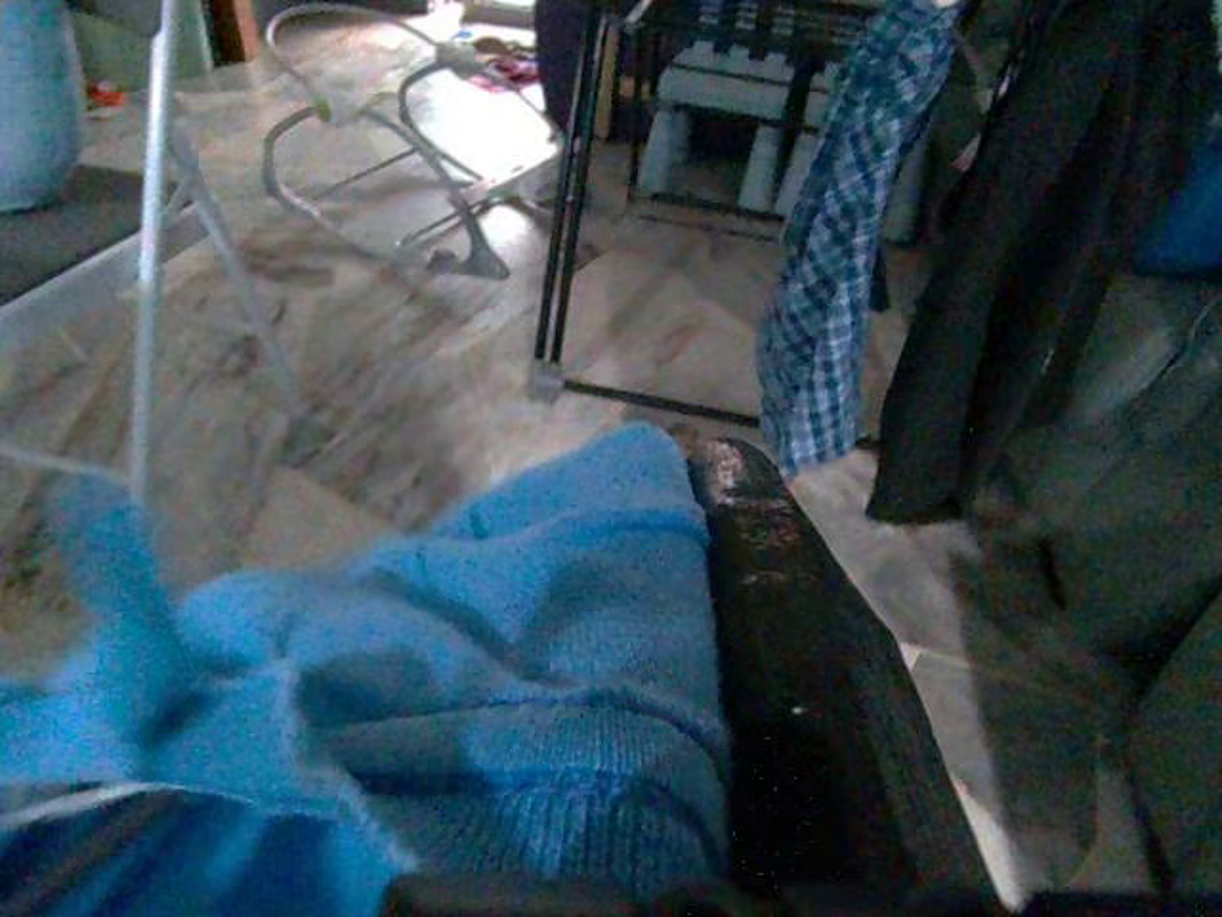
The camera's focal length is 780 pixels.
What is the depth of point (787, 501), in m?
0.082
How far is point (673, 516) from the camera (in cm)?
7.6
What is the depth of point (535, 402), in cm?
125.6
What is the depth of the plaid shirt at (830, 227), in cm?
73.9
